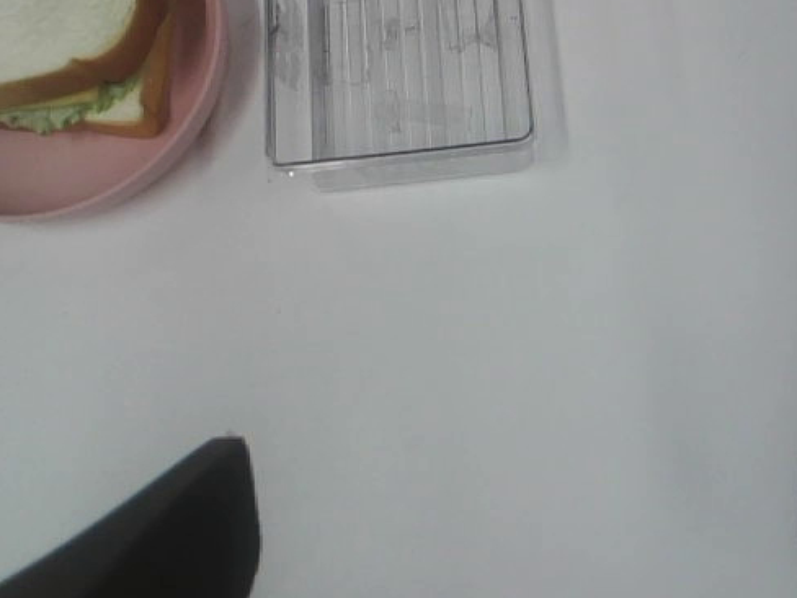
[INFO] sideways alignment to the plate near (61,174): left: 23.0 cm
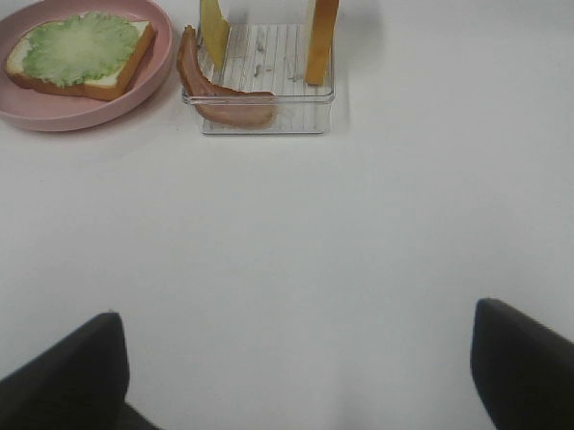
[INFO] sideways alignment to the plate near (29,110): left: 24.2 cm
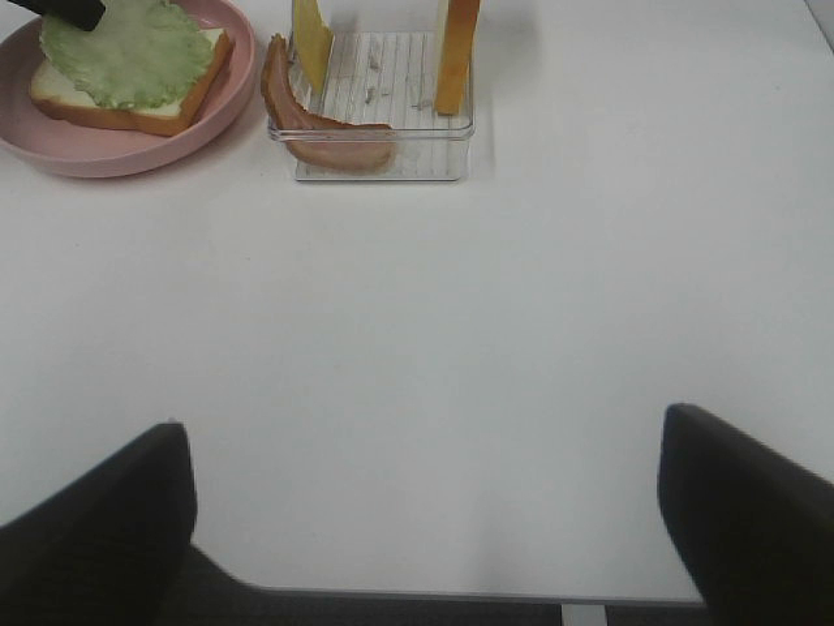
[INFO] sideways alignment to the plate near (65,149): left: 23.9 cm
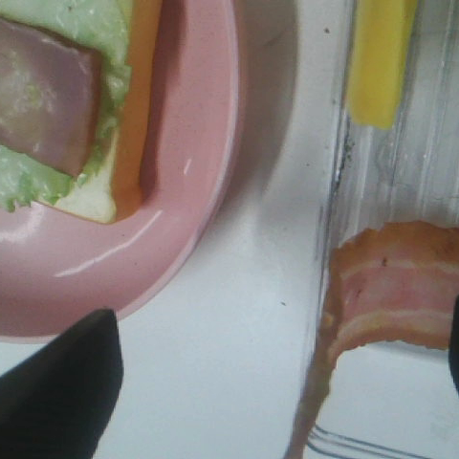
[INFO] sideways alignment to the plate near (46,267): left: 9.6 cm
